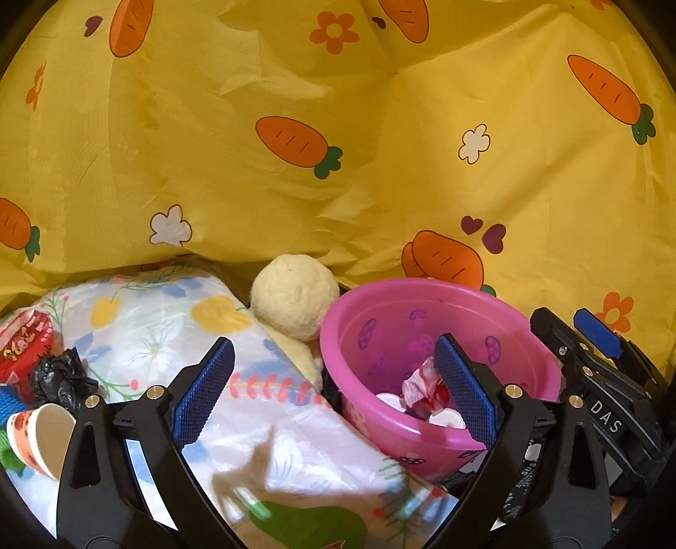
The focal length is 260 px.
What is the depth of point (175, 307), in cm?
28.6
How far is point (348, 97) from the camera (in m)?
0.388
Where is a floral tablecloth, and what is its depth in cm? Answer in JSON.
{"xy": [169, 329], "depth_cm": 25.4}
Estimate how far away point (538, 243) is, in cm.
30.1
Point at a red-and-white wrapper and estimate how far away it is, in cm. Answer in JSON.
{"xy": [422, 384], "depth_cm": 29.4}
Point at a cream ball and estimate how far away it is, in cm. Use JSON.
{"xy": [295, 296], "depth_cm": 35.8}
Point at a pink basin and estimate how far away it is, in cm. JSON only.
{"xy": [422, 296], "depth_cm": 32.2}
